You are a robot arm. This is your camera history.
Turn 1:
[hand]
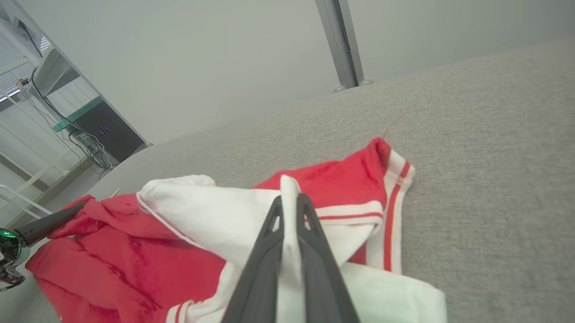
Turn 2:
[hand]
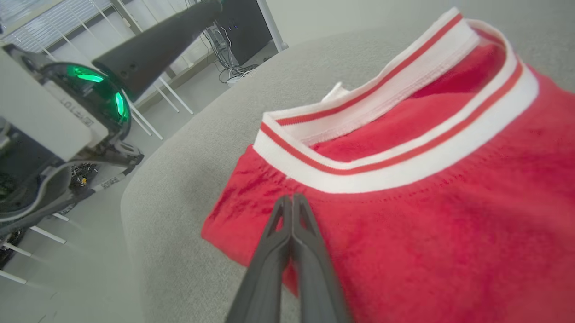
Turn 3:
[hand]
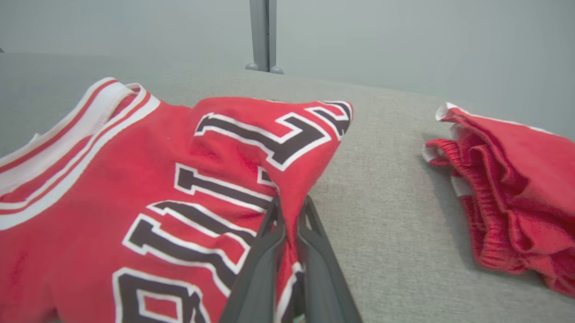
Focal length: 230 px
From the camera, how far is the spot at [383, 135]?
I'd say 24.3 centimetres.
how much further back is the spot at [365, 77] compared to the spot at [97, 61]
About 28.2 centimetres.
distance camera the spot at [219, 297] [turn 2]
Somewhere near 14.9 centimetres.
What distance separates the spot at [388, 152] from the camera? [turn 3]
The camera is 22.3 centimetres from the spot at [388, 152].
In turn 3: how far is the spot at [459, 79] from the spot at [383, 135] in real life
The distance is about 50.7 centimetres.
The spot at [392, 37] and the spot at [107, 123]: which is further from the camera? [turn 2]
It would be the spot at [392, 37].
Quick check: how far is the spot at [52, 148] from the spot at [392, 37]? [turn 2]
roughly 38.0 centimetres
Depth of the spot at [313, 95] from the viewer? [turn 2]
It's about 28.1 centimetres away.
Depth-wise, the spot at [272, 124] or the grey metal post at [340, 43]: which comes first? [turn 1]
The spot at [272, 124], it seems.
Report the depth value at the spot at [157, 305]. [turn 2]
About 17.1 centimetres.
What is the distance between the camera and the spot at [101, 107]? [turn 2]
It's roughly 11.1 centimetres from the lens.
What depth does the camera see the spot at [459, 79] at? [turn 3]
About 58.1 centimetres.
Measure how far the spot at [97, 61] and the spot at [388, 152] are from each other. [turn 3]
Estimated: 43.6 centimetres.
